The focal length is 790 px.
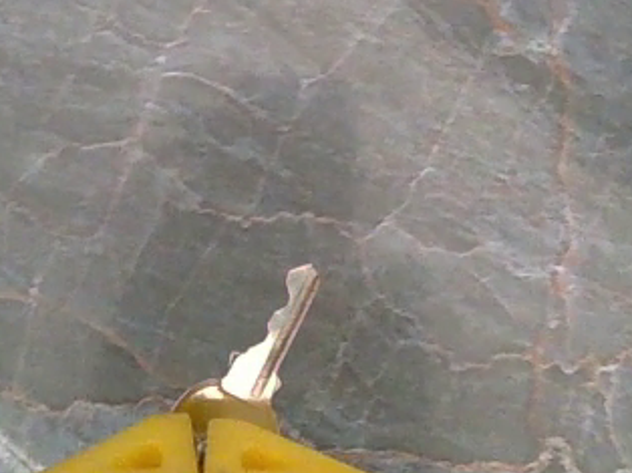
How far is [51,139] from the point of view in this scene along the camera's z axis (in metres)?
0.126

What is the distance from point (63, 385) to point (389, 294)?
5.7 centimetres

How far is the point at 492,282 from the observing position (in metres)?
0.133

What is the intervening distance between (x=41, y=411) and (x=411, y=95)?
0.081 m

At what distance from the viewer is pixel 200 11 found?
0.125m

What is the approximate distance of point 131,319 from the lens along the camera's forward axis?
13.1cm

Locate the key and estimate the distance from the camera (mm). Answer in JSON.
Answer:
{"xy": [276, 335], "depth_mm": 132}

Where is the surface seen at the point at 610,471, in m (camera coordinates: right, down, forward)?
(0.047, 0.038, 0.138)

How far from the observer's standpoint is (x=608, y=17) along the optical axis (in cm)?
13.0

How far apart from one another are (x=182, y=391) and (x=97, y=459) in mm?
53

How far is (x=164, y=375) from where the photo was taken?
0.433 feet

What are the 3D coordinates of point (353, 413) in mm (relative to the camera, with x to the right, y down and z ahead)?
(6, 29, 135)

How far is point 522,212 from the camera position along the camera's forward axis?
13.2 centimetres

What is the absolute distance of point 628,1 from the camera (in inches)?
5.10

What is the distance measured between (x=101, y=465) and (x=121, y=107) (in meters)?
0.066
